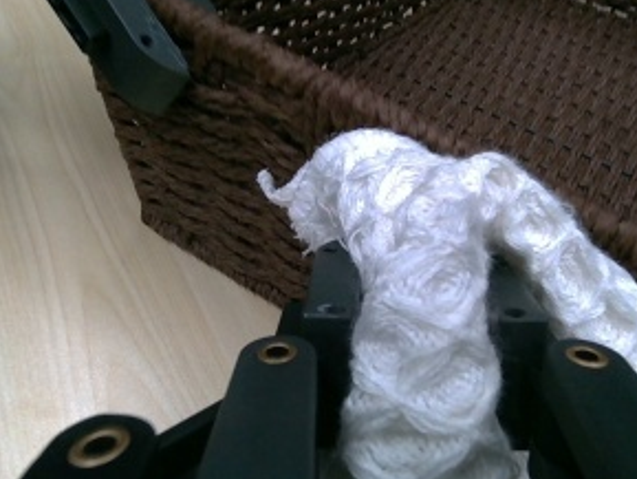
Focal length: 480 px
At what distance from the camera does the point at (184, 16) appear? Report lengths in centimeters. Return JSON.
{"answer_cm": 12.0}

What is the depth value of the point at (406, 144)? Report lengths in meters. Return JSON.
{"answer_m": 0.083}

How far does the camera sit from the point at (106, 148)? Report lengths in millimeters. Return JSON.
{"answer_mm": 262}

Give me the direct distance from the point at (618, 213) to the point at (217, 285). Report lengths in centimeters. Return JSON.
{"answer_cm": 21.2}

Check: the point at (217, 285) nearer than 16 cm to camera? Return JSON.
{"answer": false}

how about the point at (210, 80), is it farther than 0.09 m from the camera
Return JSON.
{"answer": true}

